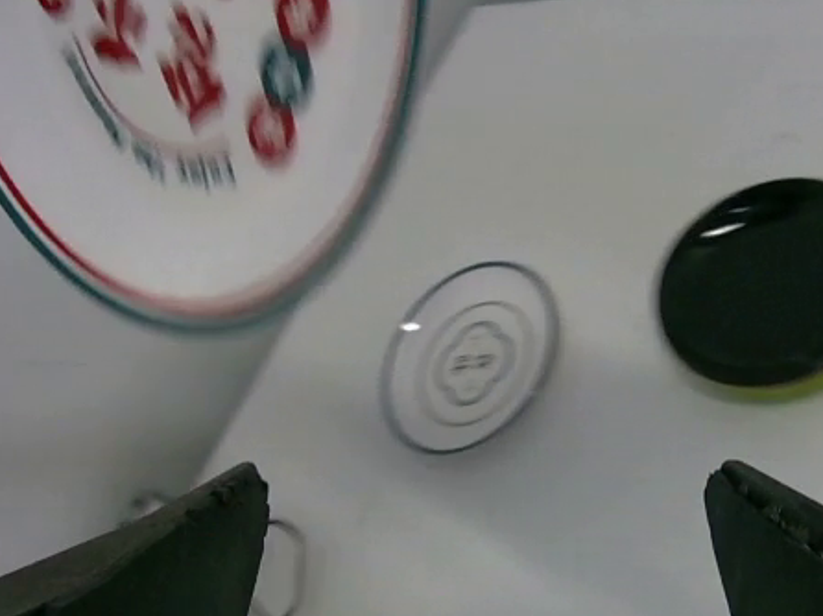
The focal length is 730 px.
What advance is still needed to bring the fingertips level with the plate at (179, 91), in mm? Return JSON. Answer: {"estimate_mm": 106}
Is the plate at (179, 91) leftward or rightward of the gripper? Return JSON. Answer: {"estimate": "left"}
